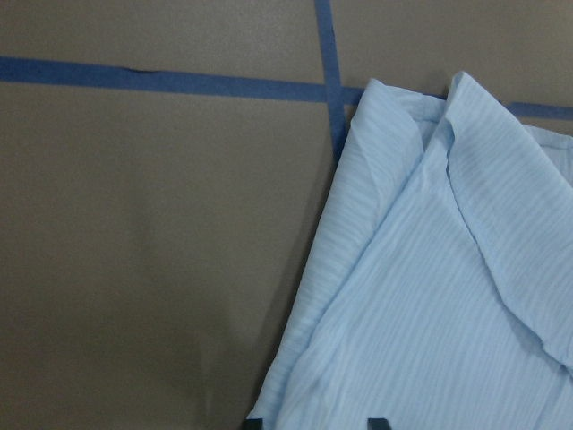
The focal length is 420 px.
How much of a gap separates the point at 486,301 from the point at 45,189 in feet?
0.73

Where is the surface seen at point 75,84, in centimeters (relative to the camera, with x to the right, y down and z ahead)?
(-8.2, -5.2, 16.2)

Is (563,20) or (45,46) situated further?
(563,20)

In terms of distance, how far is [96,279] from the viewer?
15.8 centimetres

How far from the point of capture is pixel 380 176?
20.5cm

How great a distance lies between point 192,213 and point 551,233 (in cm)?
21.7

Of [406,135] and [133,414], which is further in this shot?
[406,135]

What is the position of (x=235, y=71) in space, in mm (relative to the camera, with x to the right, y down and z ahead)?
(-23, -67, 191)

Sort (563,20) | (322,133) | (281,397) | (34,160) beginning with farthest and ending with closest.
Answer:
(563,20)
(322,133)
(281,397)
(34,160)

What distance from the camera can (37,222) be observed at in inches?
5.98

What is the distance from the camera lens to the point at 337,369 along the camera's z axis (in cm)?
18.9

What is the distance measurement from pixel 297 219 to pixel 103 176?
0.09 m

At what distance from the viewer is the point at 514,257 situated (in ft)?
0.79

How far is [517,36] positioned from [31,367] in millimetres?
325

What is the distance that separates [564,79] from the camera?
0.29 m

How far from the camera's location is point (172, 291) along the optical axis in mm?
168

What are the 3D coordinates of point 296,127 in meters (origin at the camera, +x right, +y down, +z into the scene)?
(0.005, -0.043, 0.200)

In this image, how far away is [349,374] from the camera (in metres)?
0.19

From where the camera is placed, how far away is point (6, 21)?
0.508 ft

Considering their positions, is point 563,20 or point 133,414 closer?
point 133,414

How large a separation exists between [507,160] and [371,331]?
13.1 centimetres

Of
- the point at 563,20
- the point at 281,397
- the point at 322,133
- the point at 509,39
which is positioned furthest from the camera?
the point at 563,20

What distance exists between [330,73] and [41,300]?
0.16 meters
